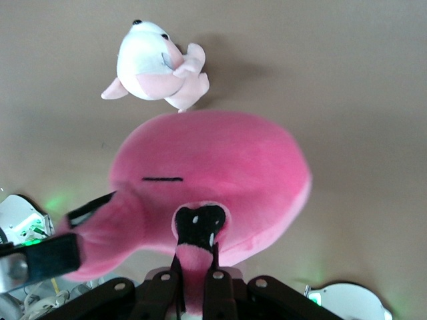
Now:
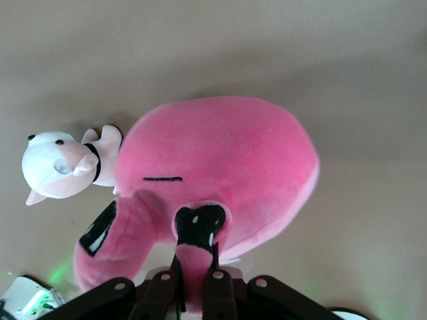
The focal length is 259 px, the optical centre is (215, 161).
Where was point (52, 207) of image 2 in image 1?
[85, 124]
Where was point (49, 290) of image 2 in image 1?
[43, 216]
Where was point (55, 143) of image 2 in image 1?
[161, 35]
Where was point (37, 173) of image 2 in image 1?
[138, 59]
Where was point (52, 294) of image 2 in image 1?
[45, 220]
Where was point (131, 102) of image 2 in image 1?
[231, 25]
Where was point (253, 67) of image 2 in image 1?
[379, 18]
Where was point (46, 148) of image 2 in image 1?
[152, 37]
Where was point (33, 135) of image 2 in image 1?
[140, 21]
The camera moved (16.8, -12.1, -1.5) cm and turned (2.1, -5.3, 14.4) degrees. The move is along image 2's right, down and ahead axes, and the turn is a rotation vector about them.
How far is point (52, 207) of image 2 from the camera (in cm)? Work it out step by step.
Same point in image 1: (85, 124)
Lens distortion: small
With the camera's turn undone = (85, 124) rotated by (-2.1, 5.3, -14.4) degrees = (110, 164)
Disparity in x = 110 - 52 = 58 px
Pixels from centre = 110 - 215 = -105 px
Depth = (focal length * move right - pixels from centre * move ahead) / disparity = (259 * 16.8 - (-105) * (-1.5)) / 58 = (4351.2 - 157.5) / 58 = 4193.7 / 58 = 72.3 cm
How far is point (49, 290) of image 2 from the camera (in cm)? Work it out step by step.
Same point in image 1: (43, 216)
Lens distortion: small
With the camera's turn undone = (43, 216) rotated by (-2.1, 5.3, -14.4) degrees = (93, 259)
Disparity in x = 93 - 49 = 44 px
Pixels from centre = 93 - 215 = -122 px
Depth = (focal length * move right - pixels from centre * move ahead) / disparity = (259 * 16.8 - (-122) * (-1.5)) / 44 = (4351.2 - 183) / 44 = 4168.2 / 44 = 94.7 cm
